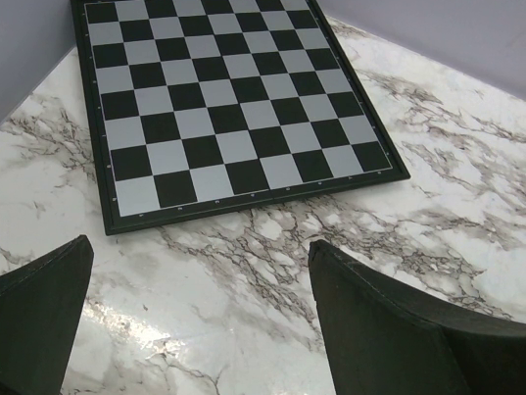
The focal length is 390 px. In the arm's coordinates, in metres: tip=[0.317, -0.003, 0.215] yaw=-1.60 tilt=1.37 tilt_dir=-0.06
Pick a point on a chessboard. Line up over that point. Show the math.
Chessboard: pixel (228, 104)
Spot straight below the gripper: (170, 335)
Error right in the image ≈ 0.048 m
Error up in the image ≈ 0.235 m
Image right, in the arm's axes = (cos(yaw), sin(yaw)) = (cos(-1.60), sin(-1.60)) = (-0.029, -1.000)
Image up, in the arm's axes = (-sin(yaw), cos(yaw)) = (1.000, -0.029)
Move = error right × image right + error up × image up = 0.048 × (-0.029, -1.000) + 0.235 × (1.000, -0.029) = (0.234, -0.055) m
New position = tip + move = (0.317, -0.003) + (0.234, -0.055) = (0.551, -0.058) m
Length of the move = √(0.234² + (-0.055)²) = 0.240 m
Lined up before moving (within 0.02 m)? 0.240 ≥ 0.02, so no
